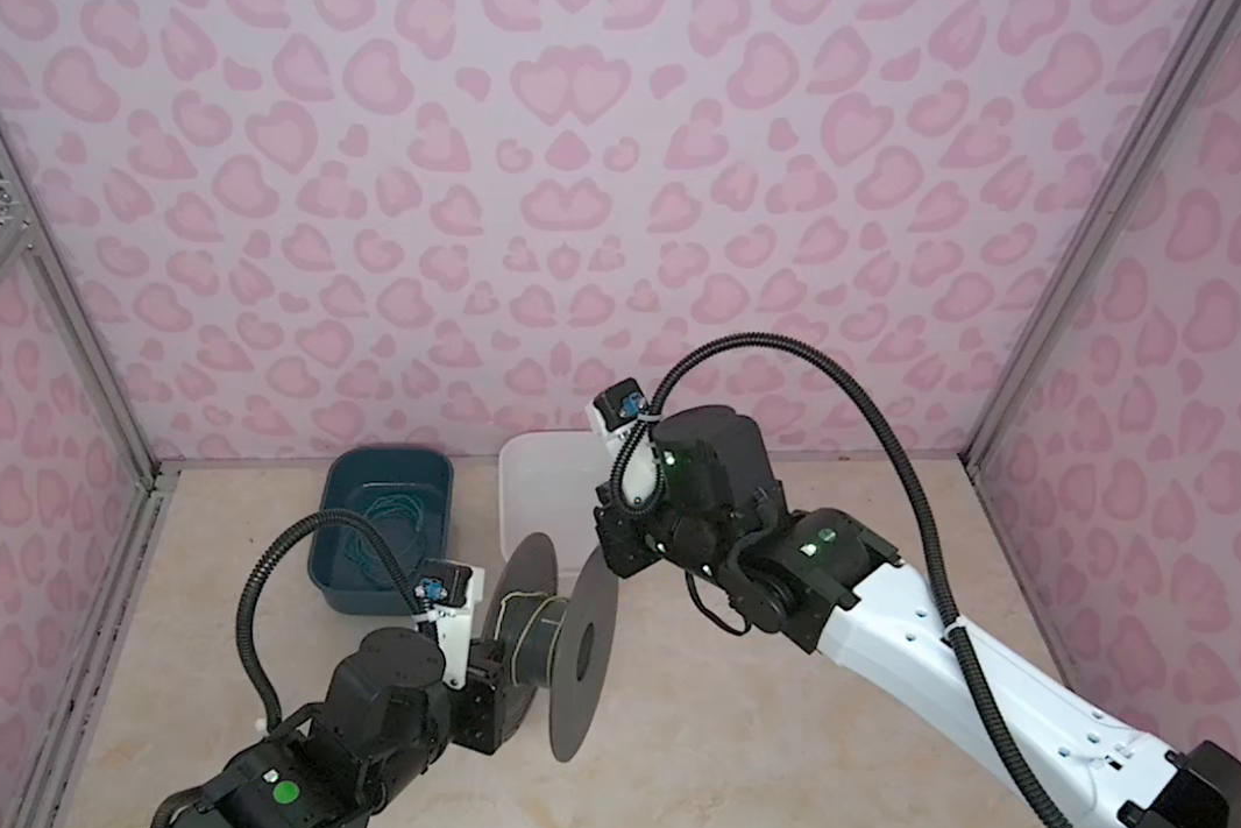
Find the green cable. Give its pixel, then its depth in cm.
(357, 553), 111.0 cm
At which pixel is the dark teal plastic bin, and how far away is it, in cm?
(364, 551), 109.2 cm
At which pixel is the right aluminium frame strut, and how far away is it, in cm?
(1070, 295), 103.5 cm
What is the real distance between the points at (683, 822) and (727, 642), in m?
0.237
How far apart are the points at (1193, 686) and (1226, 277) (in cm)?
41.0
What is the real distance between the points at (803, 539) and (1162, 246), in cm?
68.6
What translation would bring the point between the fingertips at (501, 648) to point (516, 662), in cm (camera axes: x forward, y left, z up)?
2.2, -1.3, -1.5
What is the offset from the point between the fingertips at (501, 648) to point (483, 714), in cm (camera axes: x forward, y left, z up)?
-10.0, 1.1, -3.7
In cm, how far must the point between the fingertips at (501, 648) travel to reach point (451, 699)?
11.7
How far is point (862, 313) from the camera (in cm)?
109.1
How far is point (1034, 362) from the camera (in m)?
1.110
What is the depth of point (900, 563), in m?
0.536
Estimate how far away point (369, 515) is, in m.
1.144
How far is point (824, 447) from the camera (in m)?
1.268
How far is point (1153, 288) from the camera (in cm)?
94.5
